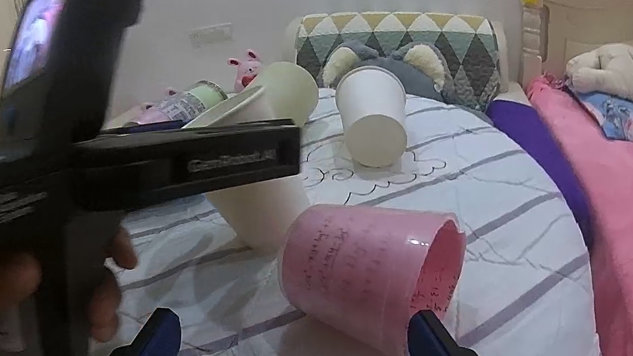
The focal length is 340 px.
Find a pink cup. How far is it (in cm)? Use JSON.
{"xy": [361, 268], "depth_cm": 12.7}
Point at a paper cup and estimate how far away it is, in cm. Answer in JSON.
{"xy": [370, 96], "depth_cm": 27.7}
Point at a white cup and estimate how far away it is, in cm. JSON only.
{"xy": [260, 211], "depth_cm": 19.7}
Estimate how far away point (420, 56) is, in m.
0.820
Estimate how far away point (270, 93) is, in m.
0.319
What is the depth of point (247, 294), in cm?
19.1
